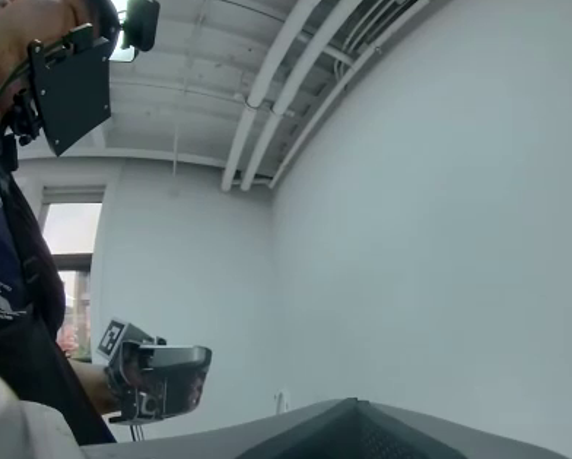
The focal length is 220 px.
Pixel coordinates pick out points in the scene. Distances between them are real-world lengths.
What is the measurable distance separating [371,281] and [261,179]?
6.206ft

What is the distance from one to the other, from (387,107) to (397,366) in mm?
1399

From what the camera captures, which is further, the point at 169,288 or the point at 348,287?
the point at 169,288

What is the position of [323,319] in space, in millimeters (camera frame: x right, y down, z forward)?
(236, 615, 1426)

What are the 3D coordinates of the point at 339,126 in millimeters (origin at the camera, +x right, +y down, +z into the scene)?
(352, -772, 1595)

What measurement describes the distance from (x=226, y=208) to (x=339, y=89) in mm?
1598

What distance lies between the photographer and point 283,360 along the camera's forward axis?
1891mm

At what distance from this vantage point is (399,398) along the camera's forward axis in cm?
74.5

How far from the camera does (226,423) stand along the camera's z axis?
1486 mm

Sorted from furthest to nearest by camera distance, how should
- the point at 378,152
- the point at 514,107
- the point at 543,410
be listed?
the point at 378,152 > the point at 514,107 > the point at 543,410

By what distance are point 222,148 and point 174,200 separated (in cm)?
75.3

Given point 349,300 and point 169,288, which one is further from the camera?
point 169,288

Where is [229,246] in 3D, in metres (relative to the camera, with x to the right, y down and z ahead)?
(-0.566, 0.157, 2.306)

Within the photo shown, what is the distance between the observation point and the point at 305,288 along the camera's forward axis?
5.578ft

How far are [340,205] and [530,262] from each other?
1.109 metres

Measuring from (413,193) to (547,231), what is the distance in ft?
1.889

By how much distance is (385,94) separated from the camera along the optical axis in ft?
3.818

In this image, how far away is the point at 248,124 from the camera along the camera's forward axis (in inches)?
70.65

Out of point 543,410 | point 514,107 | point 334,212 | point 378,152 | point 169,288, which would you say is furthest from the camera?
point 169,288

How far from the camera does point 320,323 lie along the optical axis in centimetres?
146.0

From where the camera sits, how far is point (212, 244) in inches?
88.86

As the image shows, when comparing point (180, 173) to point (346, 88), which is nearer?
point (346, 88)

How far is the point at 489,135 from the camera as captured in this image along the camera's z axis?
59.1 cm
